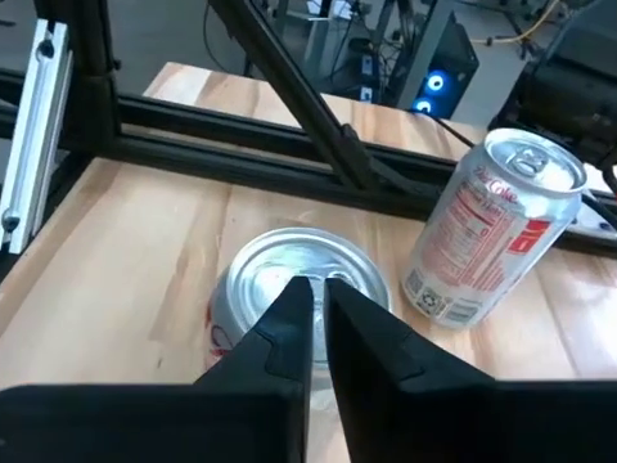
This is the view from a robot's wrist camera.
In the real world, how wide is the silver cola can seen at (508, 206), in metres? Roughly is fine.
That'd be about 0.06 metres.
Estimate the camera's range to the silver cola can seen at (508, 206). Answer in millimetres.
Looks like 209 millimetres.
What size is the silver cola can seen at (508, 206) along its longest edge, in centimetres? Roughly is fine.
About 13 centimetres.
